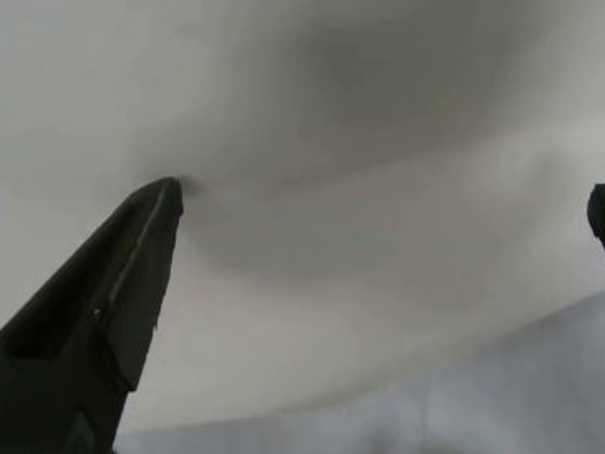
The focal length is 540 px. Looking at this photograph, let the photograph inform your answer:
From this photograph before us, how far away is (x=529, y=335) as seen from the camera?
64.4 centimetres

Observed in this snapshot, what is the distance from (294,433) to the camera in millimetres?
764

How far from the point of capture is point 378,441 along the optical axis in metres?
0.704

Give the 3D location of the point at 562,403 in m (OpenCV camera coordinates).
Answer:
(0.305, 0.207, 0.610)

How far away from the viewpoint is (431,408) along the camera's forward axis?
68.0 centimetres

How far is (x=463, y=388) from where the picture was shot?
666 millimetres

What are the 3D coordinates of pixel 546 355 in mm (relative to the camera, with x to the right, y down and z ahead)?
(293, 155, 629)

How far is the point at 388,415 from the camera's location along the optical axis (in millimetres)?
705

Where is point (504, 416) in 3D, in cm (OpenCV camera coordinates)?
(24.5, 23.0, 63.7)

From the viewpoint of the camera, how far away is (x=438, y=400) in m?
0.678

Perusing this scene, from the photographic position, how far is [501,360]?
653 millimetres

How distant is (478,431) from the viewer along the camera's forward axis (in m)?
0.648

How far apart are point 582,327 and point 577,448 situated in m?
0.137
